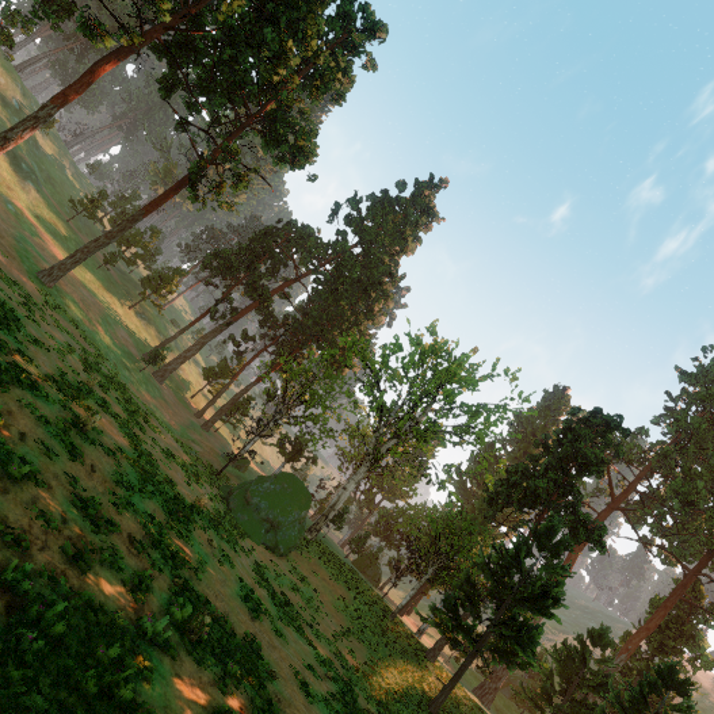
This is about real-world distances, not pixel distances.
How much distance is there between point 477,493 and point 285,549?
4382 centimetres

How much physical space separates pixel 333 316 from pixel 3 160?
131 feet

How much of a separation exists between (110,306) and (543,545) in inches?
1908

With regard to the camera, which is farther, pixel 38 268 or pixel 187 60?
pixel 38 268

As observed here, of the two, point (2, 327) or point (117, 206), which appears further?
point (117, 206)

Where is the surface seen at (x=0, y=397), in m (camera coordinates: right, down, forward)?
(-10.48, 1.24, 12.61)

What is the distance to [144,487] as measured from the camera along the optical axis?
17046 millimetres

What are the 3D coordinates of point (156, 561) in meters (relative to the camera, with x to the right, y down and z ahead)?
(-6.38, 6.55, 13.35)

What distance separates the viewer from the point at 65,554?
9.31m

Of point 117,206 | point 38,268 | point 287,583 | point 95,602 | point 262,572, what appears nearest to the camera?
point 95,602

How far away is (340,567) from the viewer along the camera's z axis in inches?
1332

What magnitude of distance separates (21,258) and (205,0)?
2238 cm

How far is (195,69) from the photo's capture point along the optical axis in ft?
114

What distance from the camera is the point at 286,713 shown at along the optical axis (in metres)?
12.4

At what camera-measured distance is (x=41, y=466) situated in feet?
37.7

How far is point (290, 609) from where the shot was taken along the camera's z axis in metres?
22.3

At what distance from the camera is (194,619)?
12.3 meters

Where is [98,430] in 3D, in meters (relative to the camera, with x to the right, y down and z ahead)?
(-10.55, 3.04, 17.43)

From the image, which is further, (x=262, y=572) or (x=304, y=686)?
(x=262, y=572)

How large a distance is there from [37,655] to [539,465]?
3680 centimetres

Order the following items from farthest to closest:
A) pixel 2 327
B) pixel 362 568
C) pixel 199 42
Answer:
pixel 362 568 → pixel 199 42 → pixel 2 327

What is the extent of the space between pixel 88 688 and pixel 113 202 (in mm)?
76077

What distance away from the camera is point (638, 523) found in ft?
174
